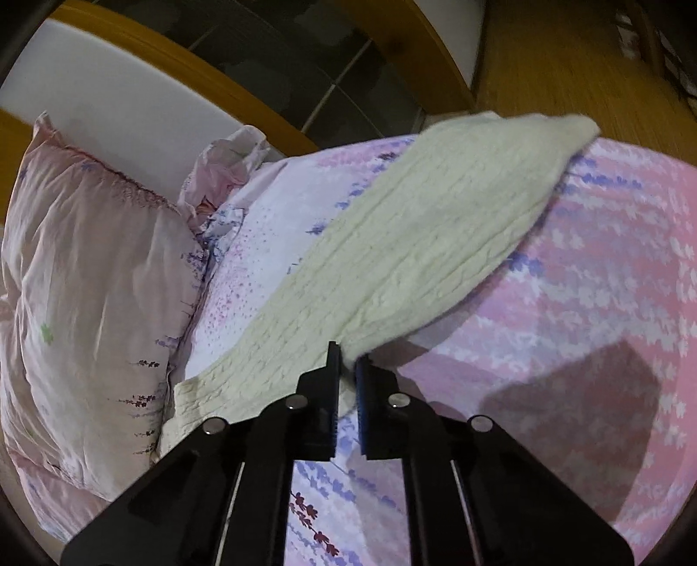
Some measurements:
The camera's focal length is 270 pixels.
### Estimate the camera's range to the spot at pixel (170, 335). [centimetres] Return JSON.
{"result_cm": 26}

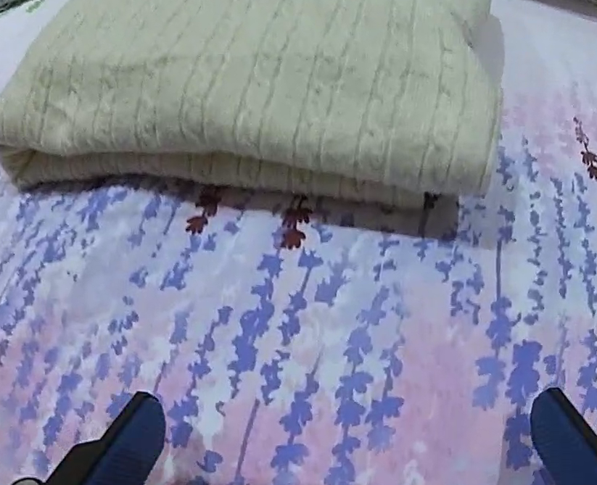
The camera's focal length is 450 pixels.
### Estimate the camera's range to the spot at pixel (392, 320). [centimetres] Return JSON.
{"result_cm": 13}

